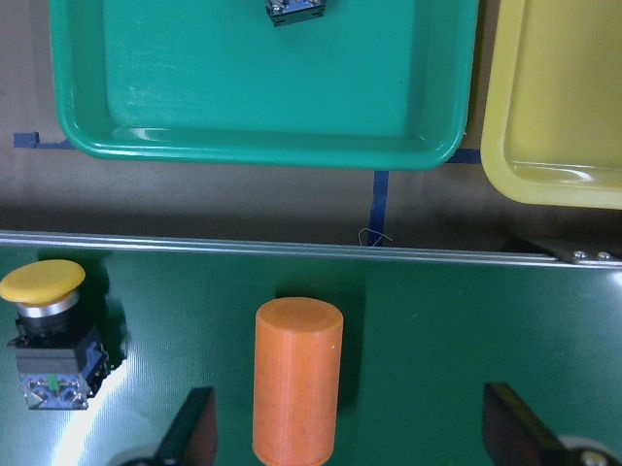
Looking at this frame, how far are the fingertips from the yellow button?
16.7 cm
